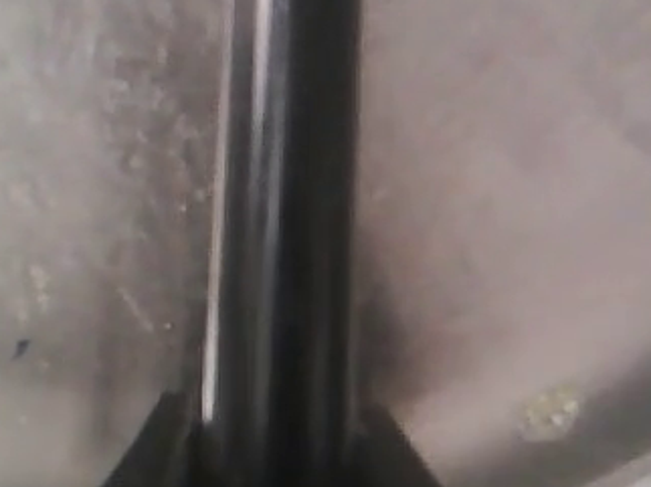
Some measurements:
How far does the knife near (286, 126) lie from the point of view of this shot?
105mm.

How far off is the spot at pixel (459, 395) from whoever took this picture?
142mm.

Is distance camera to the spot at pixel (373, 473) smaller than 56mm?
No.

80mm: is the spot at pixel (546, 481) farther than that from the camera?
Yes.

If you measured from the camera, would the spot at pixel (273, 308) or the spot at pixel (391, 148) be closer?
The spot at pixel (273, 308).

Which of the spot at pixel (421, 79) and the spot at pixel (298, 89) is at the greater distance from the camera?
The spot at pixel (421, 79).

